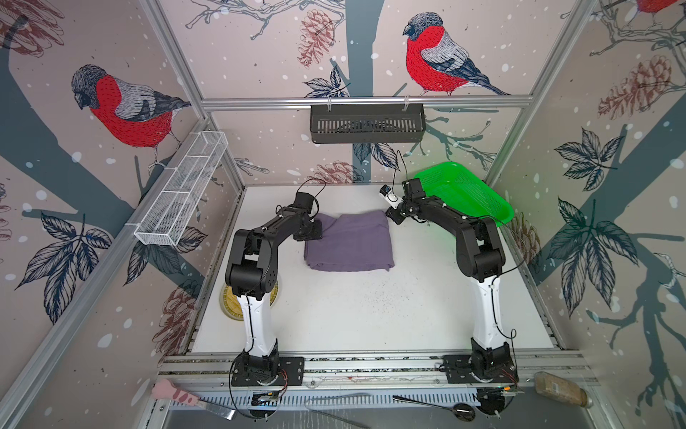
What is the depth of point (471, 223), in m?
0.639
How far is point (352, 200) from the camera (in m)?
1.270
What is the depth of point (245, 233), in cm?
56.5
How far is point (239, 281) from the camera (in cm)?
54.5
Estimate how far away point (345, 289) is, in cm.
91.8
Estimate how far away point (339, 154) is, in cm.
117.4
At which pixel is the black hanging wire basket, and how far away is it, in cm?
(329, 124), 97.4 cm
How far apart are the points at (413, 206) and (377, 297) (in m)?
0.337
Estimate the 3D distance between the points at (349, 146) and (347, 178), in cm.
18.3
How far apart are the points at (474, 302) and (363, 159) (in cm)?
76.0
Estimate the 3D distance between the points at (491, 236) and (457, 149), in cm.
64.5
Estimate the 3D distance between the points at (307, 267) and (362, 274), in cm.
19.9
